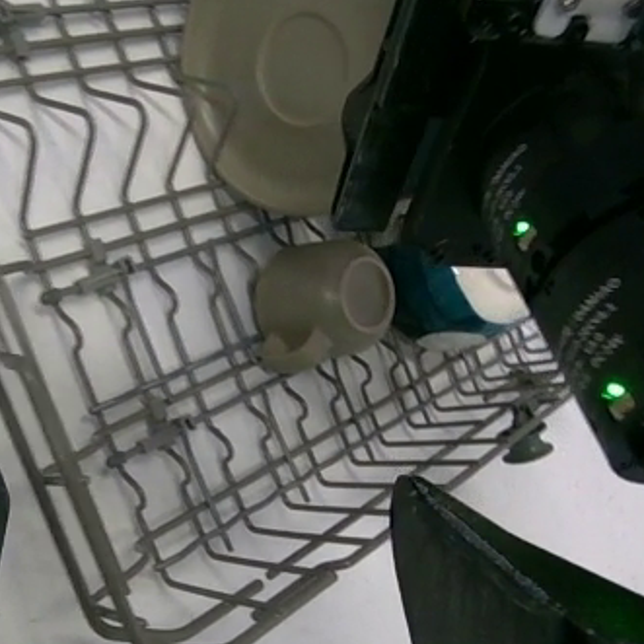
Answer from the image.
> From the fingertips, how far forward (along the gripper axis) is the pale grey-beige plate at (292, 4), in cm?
30.2 cm
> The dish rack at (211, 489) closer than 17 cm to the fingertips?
no
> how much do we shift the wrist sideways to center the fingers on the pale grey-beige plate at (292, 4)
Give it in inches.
1.3 in right
